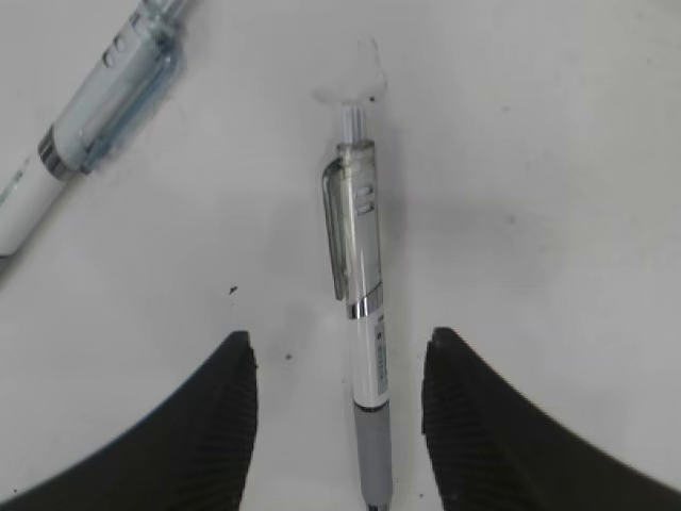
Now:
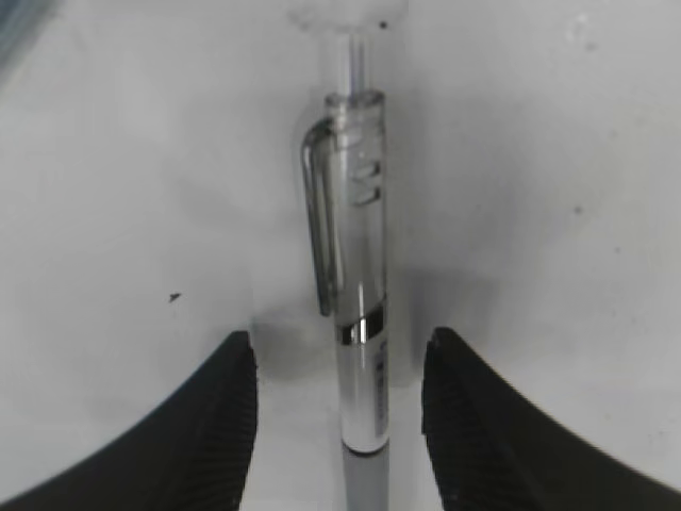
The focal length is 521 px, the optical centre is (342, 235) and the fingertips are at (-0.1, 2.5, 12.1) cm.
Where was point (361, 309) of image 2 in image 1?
[364, 290]
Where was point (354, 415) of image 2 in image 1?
[361, 377]
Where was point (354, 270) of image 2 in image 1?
[358, 262]
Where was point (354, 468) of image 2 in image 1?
[362, 422]
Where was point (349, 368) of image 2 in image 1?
[356, 338]
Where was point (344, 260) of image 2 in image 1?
[351, 255]
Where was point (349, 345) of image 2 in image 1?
[356, 318]
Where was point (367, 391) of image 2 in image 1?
[370, 355]
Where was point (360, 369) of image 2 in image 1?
[364, 338]
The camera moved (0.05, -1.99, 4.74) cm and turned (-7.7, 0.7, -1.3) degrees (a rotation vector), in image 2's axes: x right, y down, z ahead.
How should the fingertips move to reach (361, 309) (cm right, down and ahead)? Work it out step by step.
In image 1: (364, 290)
Lens distortion: small
Without the rotation = (364, 290) rotated by (7.7, -0.7, 1.3) degrees = (357, 220)
Shift in y = 220 - 309 = -89 px
Pixels from centre = 220 - 235 = -15 px
Depth = (focal length · move down - pixels from centre · move ahead) / shift = (521 · (-1.99) - (-15) · 4.74) / (-89) = (-1036.79 - (-71.1)) / (-89) = -965.69 / (-89) = 10.9 cm
Right of the camera = (x - centre x) · depth / focal length = (361 - 342) · 10.9 / 521 = 0.4 cm
Down from the camera = (y - centre y) · depth / focal length = (309 - 235) · 10.9 / 521 = 1.5 cm
Offset = (right, down, depth) - fingertips = (0.4, 1.5, 10.9) - (-0.1, 2.5, 12.1) = (0.5, -1.0, -1.2) cm
Between the fingers? maybe
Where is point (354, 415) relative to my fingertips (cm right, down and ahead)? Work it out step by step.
In image 1: (361, 377)
Lens distortion: small
Without the rotation = (361, 377) rotated by (7.7, -0.7, 1.3) degrees = (352, 304)
Shift in y = 304 - 415 = -111 px
Pixels from centre = 304 - 235 = 69 px
Depth = (focal length · move down - pixels from centre · move ahead) / shift = (521 · (-1.99) - 69 · 4.74) / (-111) = (-1036.79 - 327.06) / (-111) = -1363.85 / (-111) = 12.3 cm
Right of the camera = (x - centre x) · depth / focal length = (354 - 342) · 12.3 / 521 = 0.3 cm
Down from the camera = (y - centre y) · depth / focal length = (415 - 235) · 12.3 / 521 = 4.2 cm
Offset = (right, down, depth) - fingertips = (0.3, 4.2, 12.3) - (-0.1, 2.5, 12.1) = (0.4, 1.7, 0.2) cm
Between the fingers? maybe
